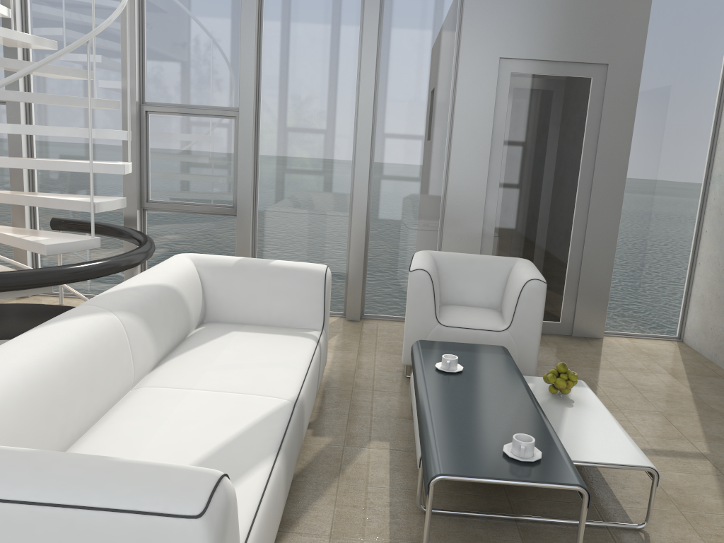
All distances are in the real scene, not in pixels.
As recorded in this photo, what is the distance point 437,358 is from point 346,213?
218 cm

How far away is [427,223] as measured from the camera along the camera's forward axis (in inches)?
198

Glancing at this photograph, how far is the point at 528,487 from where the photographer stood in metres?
2.72

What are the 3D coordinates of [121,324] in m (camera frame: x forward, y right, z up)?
(2.53, -0.97, -0.21)

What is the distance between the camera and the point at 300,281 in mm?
3562

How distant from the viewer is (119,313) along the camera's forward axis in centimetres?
255

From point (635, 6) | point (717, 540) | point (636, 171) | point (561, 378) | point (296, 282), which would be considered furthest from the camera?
point (636, 171)

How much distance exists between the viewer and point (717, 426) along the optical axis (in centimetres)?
348

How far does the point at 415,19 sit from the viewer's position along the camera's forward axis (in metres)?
4.73

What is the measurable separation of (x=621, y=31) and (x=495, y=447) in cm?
364

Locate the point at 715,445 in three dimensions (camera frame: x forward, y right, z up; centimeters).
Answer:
(324, 182, -90)

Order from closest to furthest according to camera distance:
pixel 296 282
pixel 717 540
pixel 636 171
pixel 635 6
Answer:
pixel 717 540
pixel 296 282
pixel 635 6
pixel 636 171

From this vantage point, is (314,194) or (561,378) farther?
(314,194)

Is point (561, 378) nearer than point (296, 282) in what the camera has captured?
Yes

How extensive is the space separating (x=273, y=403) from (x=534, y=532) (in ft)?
3.68

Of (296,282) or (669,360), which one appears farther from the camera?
(669,360)

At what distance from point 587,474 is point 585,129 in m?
2.83

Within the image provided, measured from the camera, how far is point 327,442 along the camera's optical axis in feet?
9.86

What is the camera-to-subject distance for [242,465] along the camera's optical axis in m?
2.01

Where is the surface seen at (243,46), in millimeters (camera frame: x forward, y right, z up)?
(4713, -890, 1693)

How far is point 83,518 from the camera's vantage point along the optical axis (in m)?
1.24

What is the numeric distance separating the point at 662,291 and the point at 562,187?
47.7 inches

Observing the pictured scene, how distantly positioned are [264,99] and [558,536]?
148 inches
